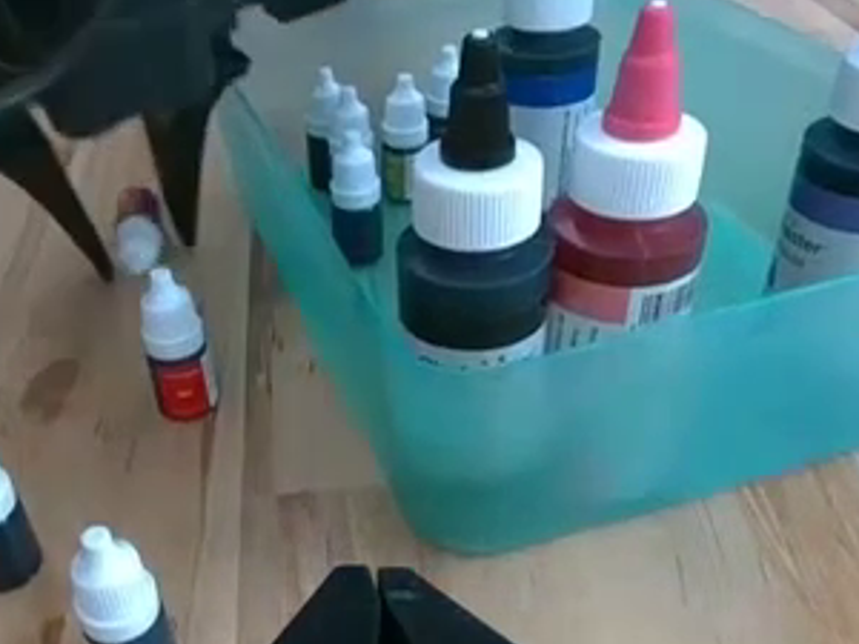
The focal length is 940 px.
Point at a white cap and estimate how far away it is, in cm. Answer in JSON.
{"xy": [115, 585], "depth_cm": 19.6}
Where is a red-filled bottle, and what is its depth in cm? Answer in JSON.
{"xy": [631, 224], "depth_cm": 19.5}
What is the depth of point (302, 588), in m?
0.238
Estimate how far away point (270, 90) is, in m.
0.375
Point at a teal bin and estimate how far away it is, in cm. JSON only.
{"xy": [548, 445], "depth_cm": 20.8}
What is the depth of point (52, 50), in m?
0.242
